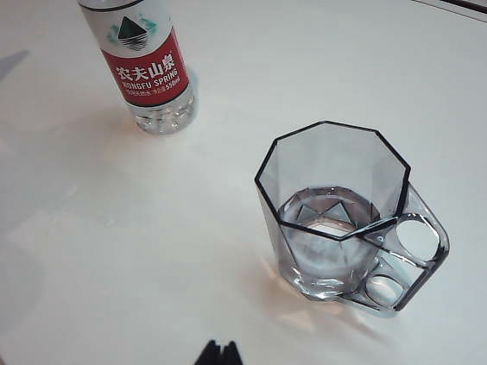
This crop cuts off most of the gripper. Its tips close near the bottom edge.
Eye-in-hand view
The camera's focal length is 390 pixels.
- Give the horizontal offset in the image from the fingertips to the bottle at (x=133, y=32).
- About 87 mm left, I think.
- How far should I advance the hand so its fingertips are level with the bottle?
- Close to 243 mm.
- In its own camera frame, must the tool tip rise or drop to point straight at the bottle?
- Shift up.
